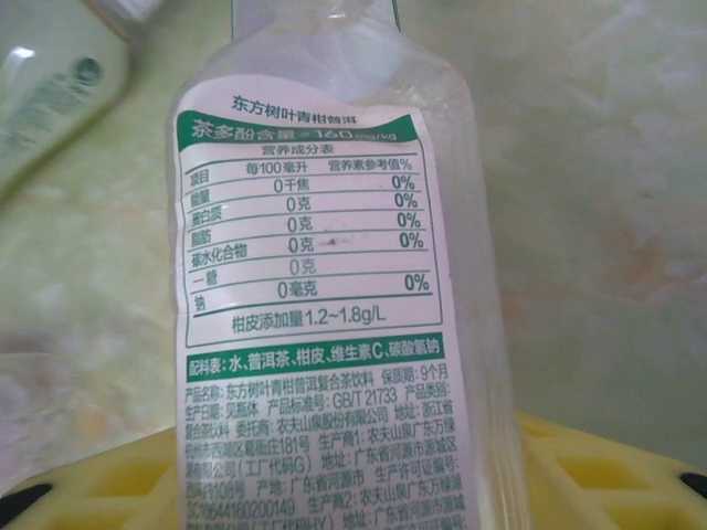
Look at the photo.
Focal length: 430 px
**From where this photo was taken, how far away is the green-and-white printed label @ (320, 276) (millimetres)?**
~65 millimetres

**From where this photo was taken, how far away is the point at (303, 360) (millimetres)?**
~62 millimetres

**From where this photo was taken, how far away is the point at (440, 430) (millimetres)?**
~64 millimetres

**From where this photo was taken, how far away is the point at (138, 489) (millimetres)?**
~73 millimetres

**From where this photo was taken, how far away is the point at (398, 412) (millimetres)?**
~63 millimetres

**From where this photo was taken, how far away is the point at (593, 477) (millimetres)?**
~71 millimetres

